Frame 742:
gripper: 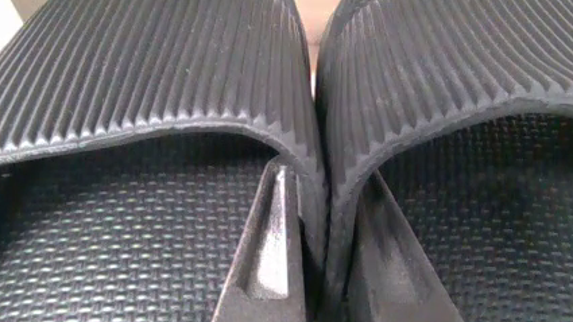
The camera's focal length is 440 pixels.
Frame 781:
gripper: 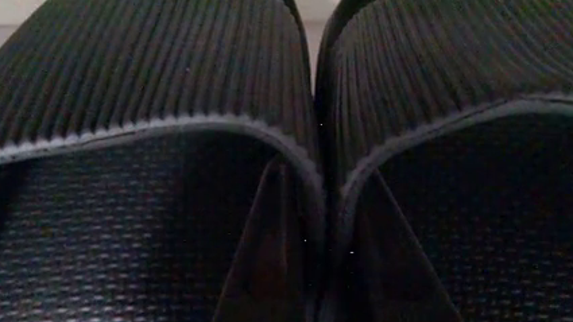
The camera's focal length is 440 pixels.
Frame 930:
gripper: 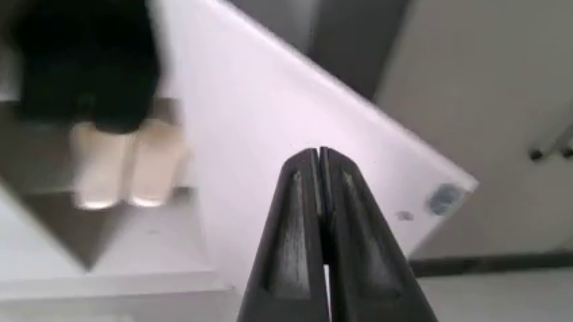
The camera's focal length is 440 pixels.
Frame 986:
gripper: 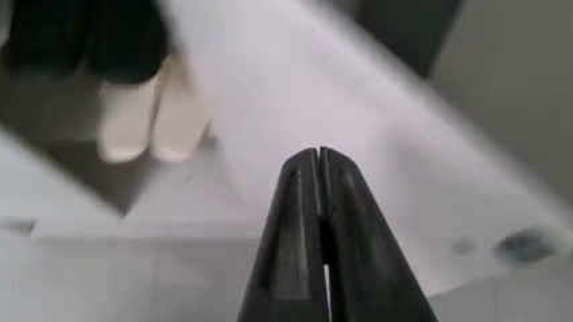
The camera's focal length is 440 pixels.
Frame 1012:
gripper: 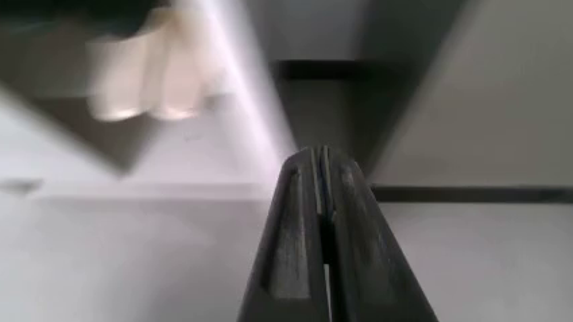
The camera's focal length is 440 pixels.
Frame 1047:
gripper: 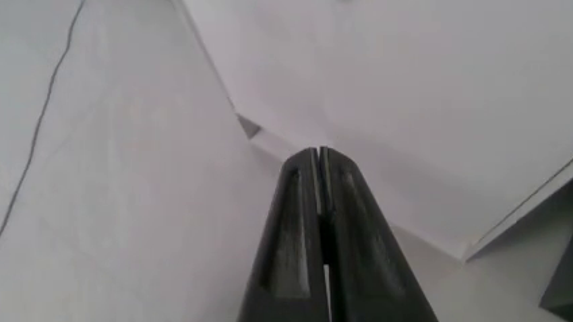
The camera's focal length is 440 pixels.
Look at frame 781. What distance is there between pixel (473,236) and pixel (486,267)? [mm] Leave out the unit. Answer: 9
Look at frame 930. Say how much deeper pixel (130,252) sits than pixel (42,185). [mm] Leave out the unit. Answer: 204
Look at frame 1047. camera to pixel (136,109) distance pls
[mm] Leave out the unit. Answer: 1268
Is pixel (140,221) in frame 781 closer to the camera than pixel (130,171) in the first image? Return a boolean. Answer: true
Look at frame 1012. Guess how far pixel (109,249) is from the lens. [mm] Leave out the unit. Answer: 1000
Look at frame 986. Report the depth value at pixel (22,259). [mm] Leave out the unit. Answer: 1048
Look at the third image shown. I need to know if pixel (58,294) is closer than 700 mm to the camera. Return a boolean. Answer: false
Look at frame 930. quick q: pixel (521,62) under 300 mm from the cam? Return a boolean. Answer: false
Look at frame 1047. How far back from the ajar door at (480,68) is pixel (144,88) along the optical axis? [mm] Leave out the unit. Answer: 901
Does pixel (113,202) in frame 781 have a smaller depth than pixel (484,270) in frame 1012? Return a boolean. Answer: true
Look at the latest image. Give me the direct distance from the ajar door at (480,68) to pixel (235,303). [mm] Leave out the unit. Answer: 790
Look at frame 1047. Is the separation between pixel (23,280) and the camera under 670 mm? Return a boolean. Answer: false
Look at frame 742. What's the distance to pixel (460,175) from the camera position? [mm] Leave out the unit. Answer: 144
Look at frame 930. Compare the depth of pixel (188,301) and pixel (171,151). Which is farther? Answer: pixel (188,301)
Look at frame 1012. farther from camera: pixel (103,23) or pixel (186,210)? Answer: pixel (186,210)
